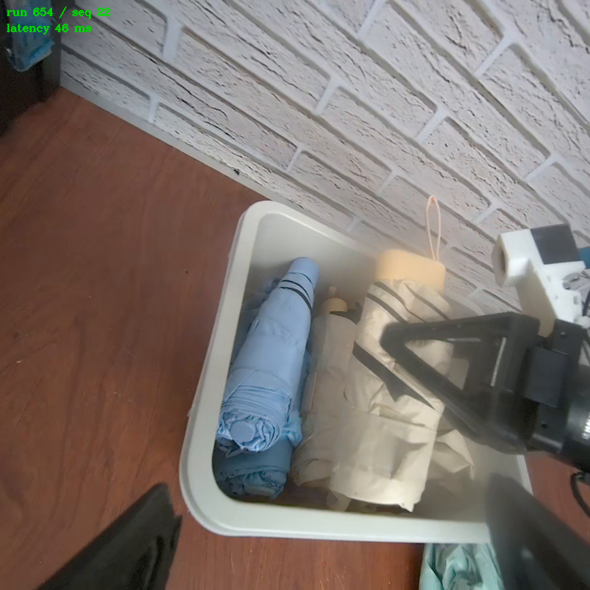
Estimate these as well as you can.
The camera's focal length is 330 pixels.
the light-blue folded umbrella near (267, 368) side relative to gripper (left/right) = left
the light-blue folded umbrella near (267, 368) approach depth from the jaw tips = 10.9 centimeters
